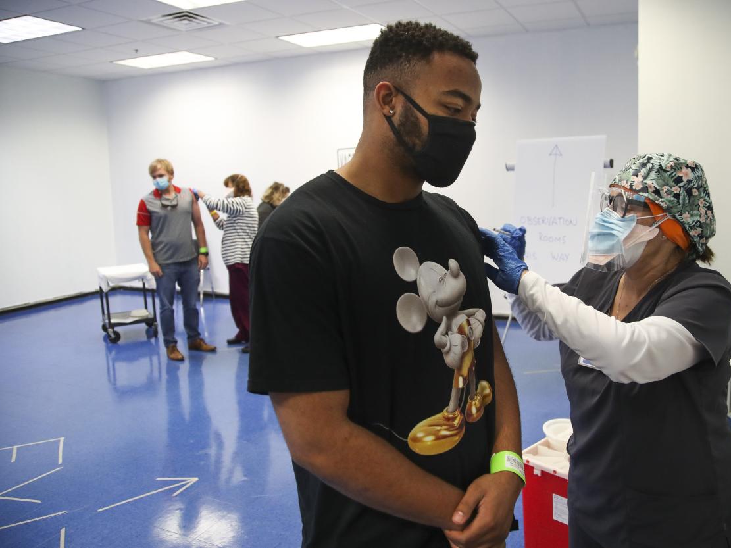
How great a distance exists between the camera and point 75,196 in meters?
8.11

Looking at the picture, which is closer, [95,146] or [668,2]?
[668,2]

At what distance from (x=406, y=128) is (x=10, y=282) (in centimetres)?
774

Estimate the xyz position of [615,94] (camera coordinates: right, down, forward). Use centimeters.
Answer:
(237, -170, 553)

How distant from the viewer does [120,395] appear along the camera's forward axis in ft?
14.3

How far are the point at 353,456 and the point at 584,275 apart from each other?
1057 mm

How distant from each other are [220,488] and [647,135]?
126 inches

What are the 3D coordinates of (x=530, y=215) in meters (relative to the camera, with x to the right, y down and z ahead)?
(1.33, -0.47, 4.70)

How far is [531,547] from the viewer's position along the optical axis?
2.09 meters

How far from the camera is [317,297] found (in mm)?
902

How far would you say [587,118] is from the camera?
568 centimetres

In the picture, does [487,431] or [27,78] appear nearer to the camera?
[487,431]

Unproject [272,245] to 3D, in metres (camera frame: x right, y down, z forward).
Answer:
(-0.14, -0.04, 0.90)

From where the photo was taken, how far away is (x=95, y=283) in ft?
27.7

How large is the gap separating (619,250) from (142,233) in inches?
172

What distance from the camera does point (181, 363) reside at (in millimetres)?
5087

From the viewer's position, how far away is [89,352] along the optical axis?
5520mm

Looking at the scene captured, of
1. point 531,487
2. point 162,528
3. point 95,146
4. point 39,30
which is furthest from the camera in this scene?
point 95,146

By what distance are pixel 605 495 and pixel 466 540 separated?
608 millimetres

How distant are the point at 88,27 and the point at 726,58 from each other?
17.1ft

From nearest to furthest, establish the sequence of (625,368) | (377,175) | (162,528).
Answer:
(377,175) < (625,368) < (162,528)

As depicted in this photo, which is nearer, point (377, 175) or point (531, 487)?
point (377, 175)

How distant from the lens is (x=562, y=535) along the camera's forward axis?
2.01 m
